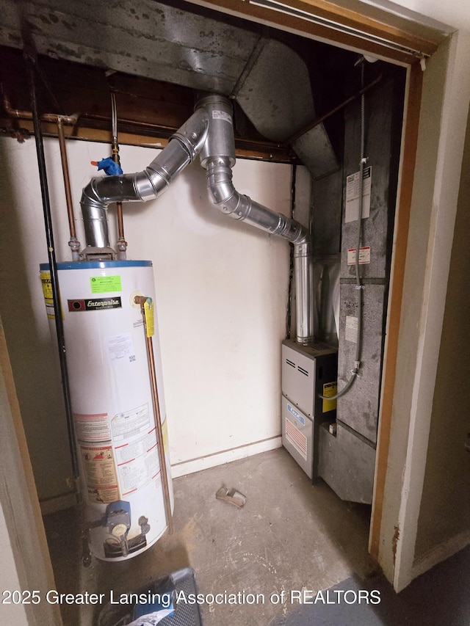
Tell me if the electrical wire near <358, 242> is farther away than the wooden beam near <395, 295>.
Yes
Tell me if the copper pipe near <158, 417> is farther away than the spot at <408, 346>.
Yes
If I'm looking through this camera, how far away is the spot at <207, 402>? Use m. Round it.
It's roughly 1.91 m from the lens.
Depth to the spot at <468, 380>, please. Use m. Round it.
Approximately 1.20 m.
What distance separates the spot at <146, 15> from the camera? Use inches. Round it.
Somewhere near 42 in.
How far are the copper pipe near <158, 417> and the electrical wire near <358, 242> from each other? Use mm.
Roughly 1177 mm in a straight line.
